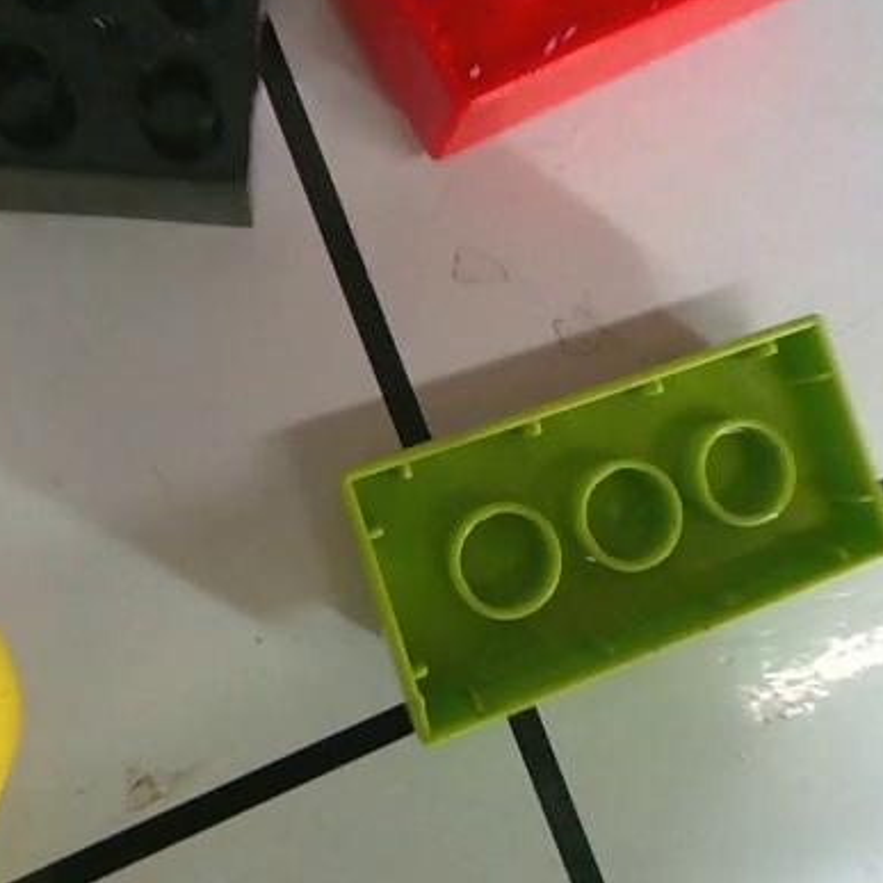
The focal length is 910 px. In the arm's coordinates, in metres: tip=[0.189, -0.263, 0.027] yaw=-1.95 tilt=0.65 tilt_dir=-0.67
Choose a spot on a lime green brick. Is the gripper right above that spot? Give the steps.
Lime green brick: at (548, 544)
Spot straight below the gripper: (433, 649)
Gap right in the image ≈ 0.012 m
Gap up in the image ≈ 0.012 m
Image right, in the arm's axes = (cos(yaw), sin(yaw)) = (cos(-1.95), sin(-1.95)) = (-0.370, -0.929)
Image up, in the arm's axes = (-sin(yaw), cos(yaw)) = (0.929, -0.370)
Move = gap right × image right + gap up × image up = 0.012 × (-0.370, -0.929) + 0.012 × (0.929, -0.370) = (0.007, -0.016) m
New position = tip + move = (0.189, -0.263) + (0.007, -0.016) = (0.196, -0.279) m
Distance to move = √(0.007² + (-0.016)²) = 0.017 m
Lined up (within 0.02 m)? 0.017 < 0.02, so yes
